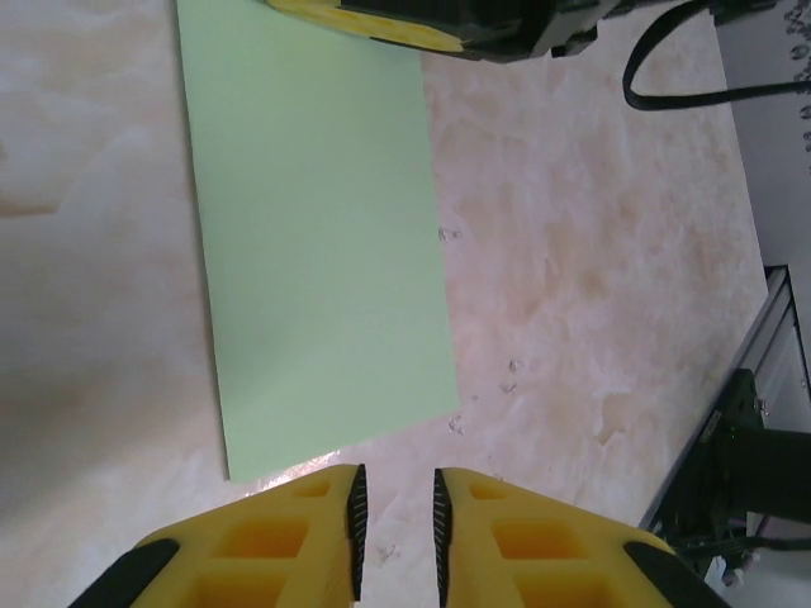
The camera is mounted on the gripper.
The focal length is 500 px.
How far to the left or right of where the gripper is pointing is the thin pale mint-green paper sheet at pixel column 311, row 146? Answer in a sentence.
The side offset from the fingertips to the thin pale mint-green paper sheet at pixel column 311, row 146 works out to 3.1 cm left.
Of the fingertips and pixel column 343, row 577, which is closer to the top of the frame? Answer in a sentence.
The fingertips are nearer the top of the frame than pixel column 343, row 577.
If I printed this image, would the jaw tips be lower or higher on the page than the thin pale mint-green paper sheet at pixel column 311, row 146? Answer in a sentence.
In the image, the jaw tips appear lower than the thin pale mint-green paper sheet at pixel column 311, row 146.
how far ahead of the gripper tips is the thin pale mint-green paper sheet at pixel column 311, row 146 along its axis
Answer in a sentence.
Looking down the gripper's axis, the fingertips are behind the thin pale mint-green paper sheet at pixel column 311, row 146 by 10.7 cm.
